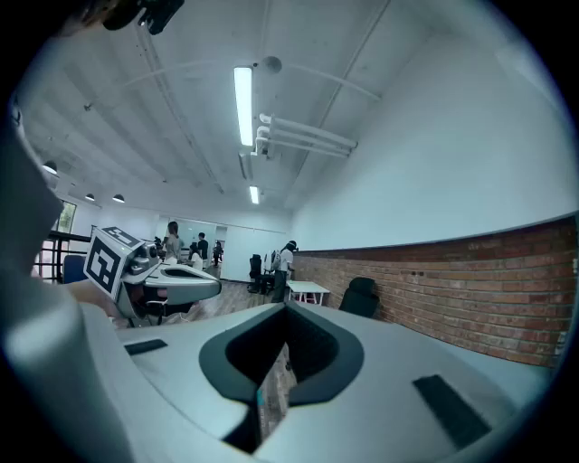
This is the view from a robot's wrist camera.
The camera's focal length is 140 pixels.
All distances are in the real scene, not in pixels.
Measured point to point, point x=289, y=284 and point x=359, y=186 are 5.9 feet apart.
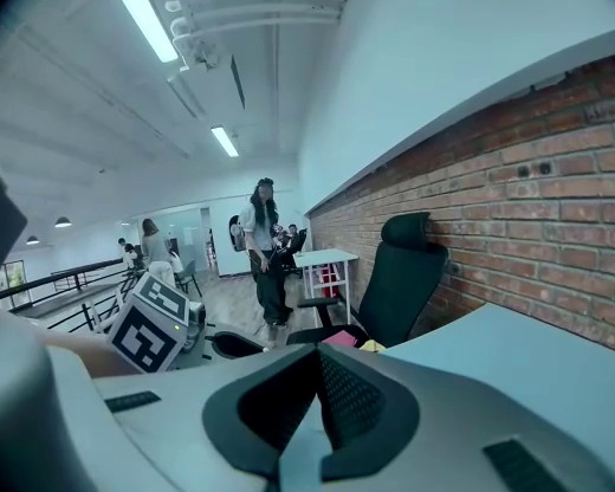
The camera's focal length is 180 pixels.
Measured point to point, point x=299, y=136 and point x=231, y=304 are 10.6 feet apart.
